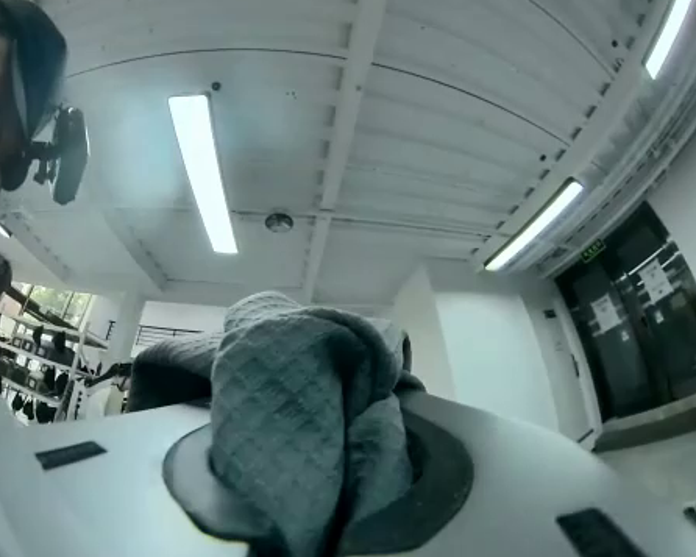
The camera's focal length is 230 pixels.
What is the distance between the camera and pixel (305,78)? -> 107.4 cm
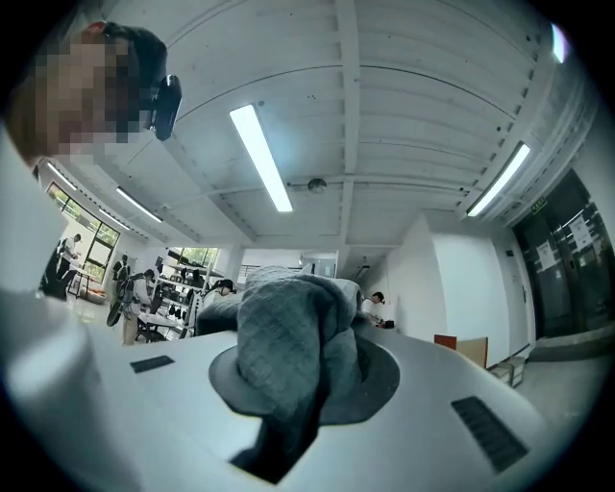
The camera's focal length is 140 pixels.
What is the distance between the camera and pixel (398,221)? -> 239.6 cm
